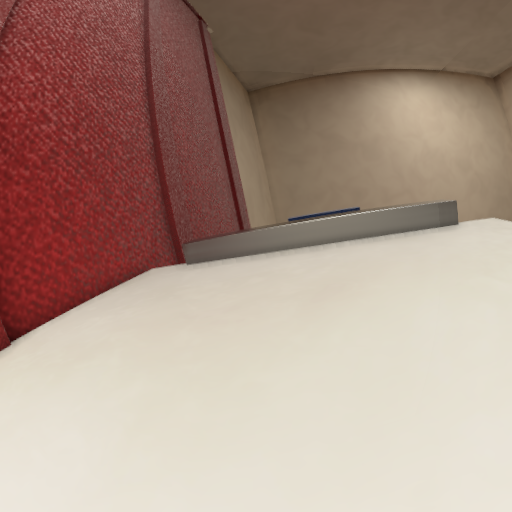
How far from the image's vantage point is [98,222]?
0.48 metres

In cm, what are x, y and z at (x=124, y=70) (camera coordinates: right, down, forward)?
(-44.7, -63.1, 53.4)

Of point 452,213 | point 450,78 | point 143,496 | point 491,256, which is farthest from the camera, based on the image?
point 450,78

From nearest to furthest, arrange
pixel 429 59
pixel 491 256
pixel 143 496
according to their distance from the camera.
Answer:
pixel 143 496 < pixel 491 256 < pixel 429 59

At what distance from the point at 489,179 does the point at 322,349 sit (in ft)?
15.48

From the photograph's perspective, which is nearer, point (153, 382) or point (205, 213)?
point (153, 382)

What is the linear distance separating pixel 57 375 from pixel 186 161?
93.5 cm

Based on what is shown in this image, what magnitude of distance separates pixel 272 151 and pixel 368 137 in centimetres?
148.7

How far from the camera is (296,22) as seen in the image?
155.9 cm

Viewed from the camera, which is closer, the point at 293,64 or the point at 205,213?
the point at 205,213

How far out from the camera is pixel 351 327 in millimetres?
166

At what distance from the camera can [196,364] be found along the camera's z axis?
160mm

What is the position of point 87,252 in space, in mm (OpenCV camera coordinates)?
(-383, -8, 440)

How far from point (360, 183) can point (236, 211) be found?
2504 mm

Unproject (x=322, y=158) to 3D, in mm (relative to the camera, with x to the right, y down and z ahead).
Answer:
(980, -1437, 3170)

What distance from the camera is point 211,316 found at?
0.24 m

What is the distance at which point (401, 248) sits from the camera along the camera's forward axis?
0.33 metres

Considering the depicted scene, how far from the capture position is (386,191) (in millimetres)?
3039

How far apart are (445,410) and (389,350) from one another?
6.0 centimetres

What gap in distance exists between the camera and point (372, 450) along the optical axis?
0.07 m

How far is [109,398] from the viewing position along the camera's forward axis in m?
0.12

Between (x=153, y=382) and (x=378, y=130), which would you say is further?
(x=378, y=130)

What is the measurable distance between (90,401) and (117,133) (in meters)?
0.69
